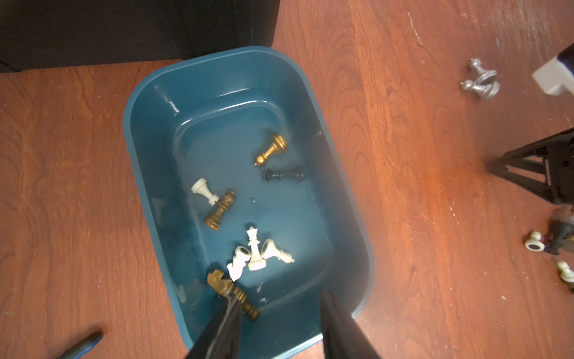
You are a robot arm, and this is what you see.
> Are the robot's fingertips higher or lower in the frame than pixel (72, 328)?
The robot's fingertips are higher in the frame.
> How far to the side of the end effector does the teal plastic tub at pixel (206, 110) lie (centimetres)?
Best guess: 8.9cm left.
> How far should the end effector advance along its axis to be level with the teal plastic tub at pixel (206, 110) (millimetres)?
Approx. 180mm.
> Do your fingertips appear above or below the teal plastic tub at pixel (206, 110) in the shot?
The fingertips appear below the teal plastic tub at pixel (206, 110) in the shot.
